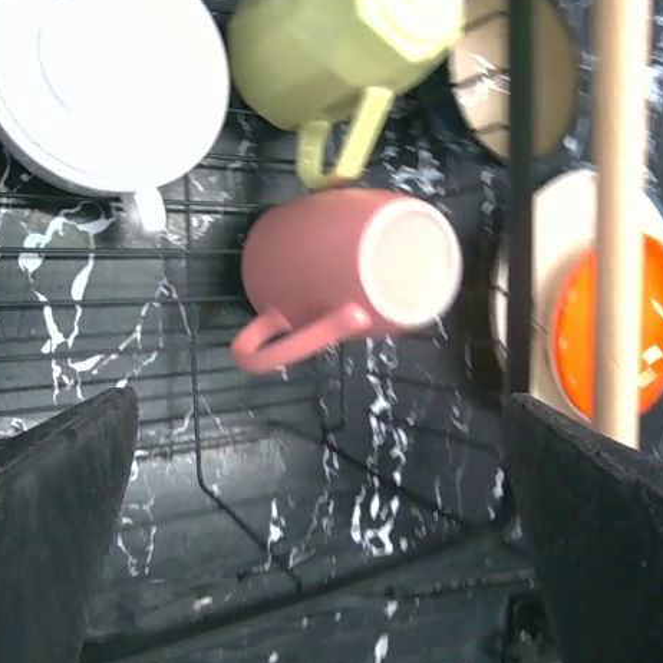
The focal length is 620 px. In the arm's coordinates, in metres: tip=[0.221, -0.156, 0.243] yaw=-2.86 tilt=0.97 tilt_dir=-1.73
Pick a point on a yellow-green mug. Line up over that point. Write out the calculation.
Yellow-green mug: pixel (336, 42)
Going straight down, the gripper lands at: (106, 352)
Gap right in the image ≈ 0.069 m
Gap up in the image ≈ 0.139 m
Image right, in the arm's axes = (cos(yaw), sin(yaw)) = (cos(-2.86), sin(-2.86)) = (-0.961, -0.278)
Image up, in the arm's axes = (-sin(yaw), cos(yaw)) = (0.278, -0.961)
Move = gap right × image right + gap up × image up = 0.069 × (-0.961, -0.278) + 0.139 × (0.278, -0.961) = (-0.028, -0.153) m
New position = tip + move = (0.221, -0.156) + (-0.028, -0.153) = (0.193, -0.309) m
Length of the move = √((-0.028)² + (-0.153)²) = 0.156 m
Already lined up (within 0.02 m)? 0.156 ≥ 0.02, so no
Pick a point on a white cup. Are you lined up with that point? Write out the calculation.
White cup: pixel (95, 52)
Going straight down, the gripper lands at: (106, 352)
Gap right in the image ≈ -0.022 m
Gap up in the image ≈ 0.130 m
Image right, in the arm's axes = (cos(yaw), sin(yaw)) = (cos(-2.86), sin(-2.86)) = (-0.961, -0.278)
Image up, in the arm's axes = (-sin(yaw), cos(yaw)) = (0.278, -0.961)
Move = gap right × image right + gap up × image up = -0.022 × (-0.961, -0.278) + 0.130 × (0.278, -0.961) = (0.057, -0.119) m
New position = tip + move = (0.221, -0.156) + (0.057, -0.119) = (0.278, -0.275) m
Length of the move = √(0.057² + (-0.119)²) = 0.132 m
Lined up (within 0.02 m)? 0.132 ≥ 0.02, so no
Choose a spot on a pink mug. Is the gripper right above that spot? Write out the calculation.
Pink mug: pixel (353, 250)
Going straight down, the gripper lands at: (106, 352)
Gap right in the image ≈ 0.077 m
Gap up in the image ≈ 0.050 m
Image right, in the arm's axes = (cos(yaw), sin(yaw)) = (cos(-2.86), sin(-2.86)) = (-0.961, -0.278)
Image up, in the arm's axes = (-sin(yaw), cos(yaw)) = (0.278, -0.961)
Move = gap right × image right + gap up × image up = 0.077 × (-0.961, -0.278) + 0.050 × (0.278, -0.961) = (-0.060, -0.069) m
New position = tip + move = (0.221, -0.156) + (-0.060, -0.069) = (0.161, -0.225) m
Length of the move = √((-0.060)² + (-0.069)²) = 0.091 m
Lined up (within 0.02 m)? 0.091 ≥ 0.02, so no
